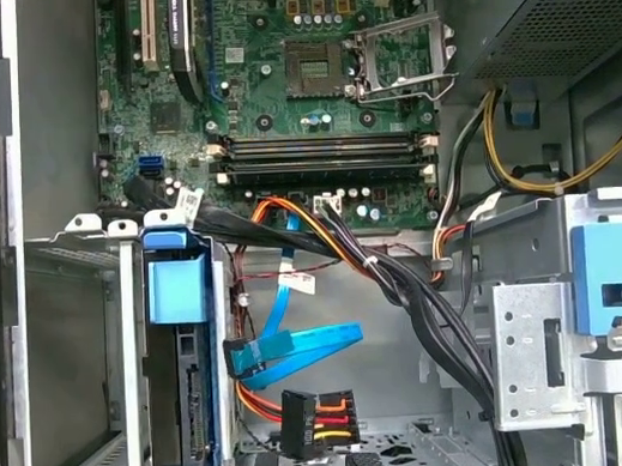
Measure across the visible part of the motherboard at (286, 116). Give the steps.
Physical size: about 24.4 cm
Opposite edges: (100, 116), (436, 116)
Apparent size = 436 - 100 = 336 px
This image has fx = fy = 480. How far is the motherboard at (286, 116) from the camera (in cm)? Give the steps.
Distance from the camera = focal length * physical size / apparent size = 480 * 24.4 / 336 = 34.9 cm
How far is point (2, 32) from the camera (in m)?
0.190
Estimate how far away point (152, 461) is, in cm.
20.1
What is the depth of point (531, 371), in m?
0.196
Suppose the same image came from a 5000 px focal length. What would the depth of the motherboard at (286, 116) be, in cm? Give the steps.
Distance from the camera = focal length * physical size / apparent size = 5000 * 24.4 / 336 = 363.1 cm
